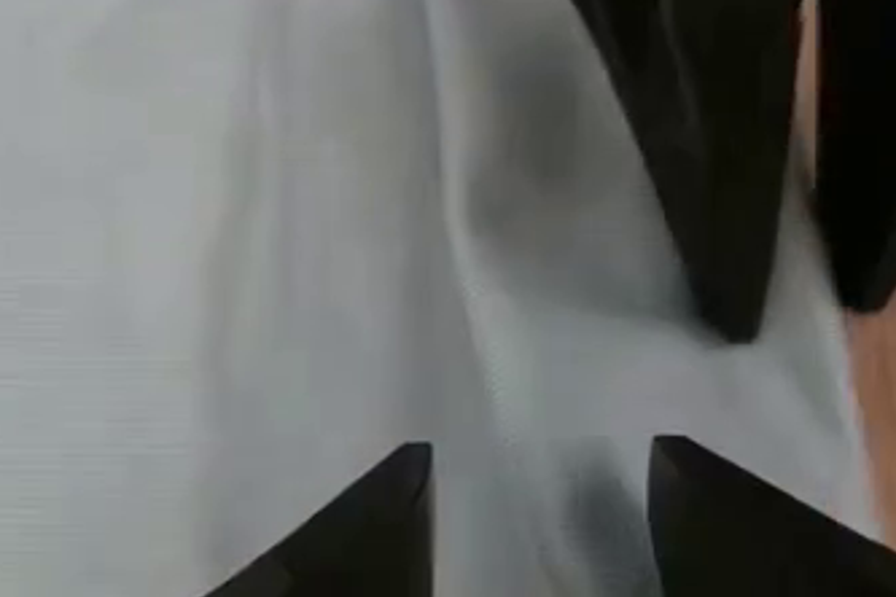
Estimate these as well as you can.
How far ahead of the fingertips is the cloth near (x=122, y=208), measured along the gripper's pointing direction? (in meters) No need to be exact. approximately 0.06 m
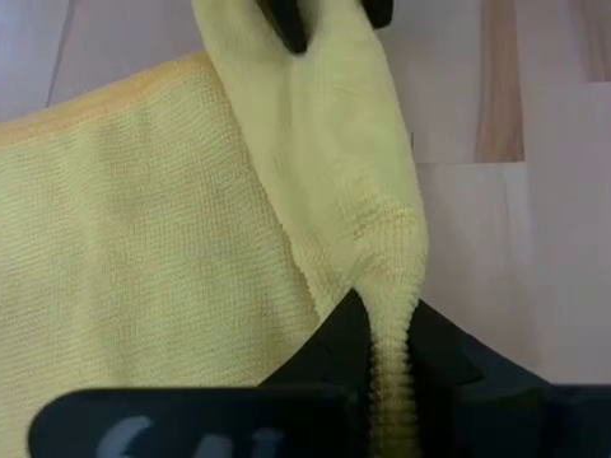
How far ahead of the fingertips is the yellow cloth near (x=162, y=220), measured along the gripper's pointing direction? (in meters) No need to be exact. approximately 0.03 m
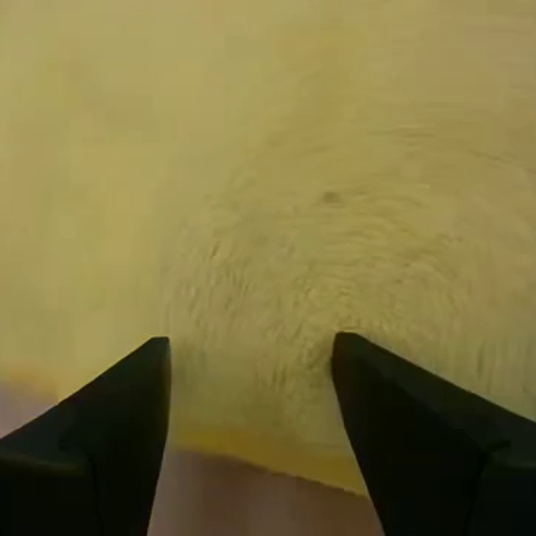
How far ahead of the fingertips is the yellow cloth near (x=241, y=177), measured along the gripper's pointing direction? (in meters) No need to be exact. approximately 0.03 m
